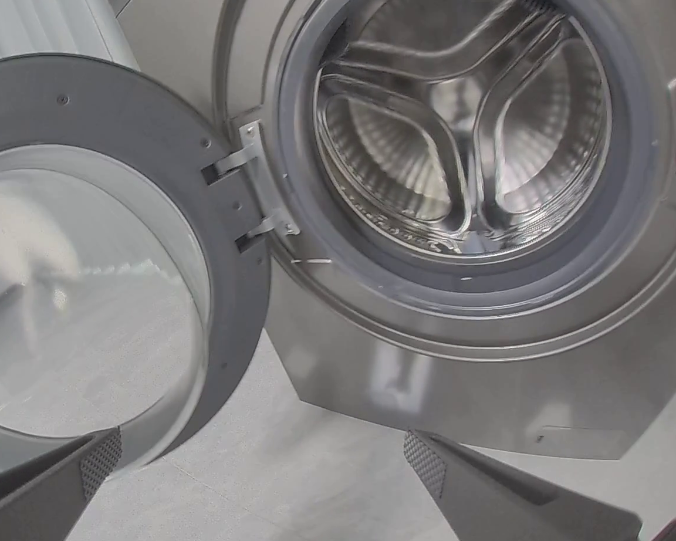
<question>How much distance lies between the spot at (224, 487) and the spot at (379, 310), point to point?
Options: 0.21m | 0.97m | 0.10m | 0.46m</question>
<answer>0.46m</answer>
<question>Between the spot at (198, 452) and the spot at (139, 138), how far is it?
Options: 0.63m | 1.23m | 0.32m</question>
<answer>0.63m</answer>
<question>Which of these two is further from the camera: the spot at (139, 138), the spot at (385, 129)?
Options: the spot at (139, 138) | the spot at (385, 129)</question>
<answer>the spot at (385, 129)</answer>
